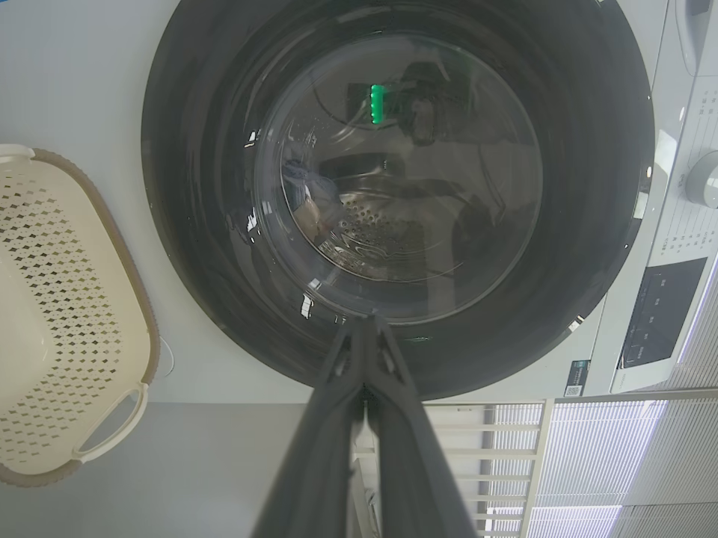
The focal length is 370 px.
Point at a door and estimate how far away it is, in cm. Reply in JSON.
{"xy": [195, 223], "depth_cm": 38.5}
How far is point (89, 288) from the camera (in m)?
0.45
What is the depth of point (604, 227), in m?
0.34
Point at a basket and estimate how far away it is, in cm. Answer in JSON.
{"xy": [8, 313], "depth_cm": 42.8}
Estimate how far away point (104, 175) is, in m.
0.40
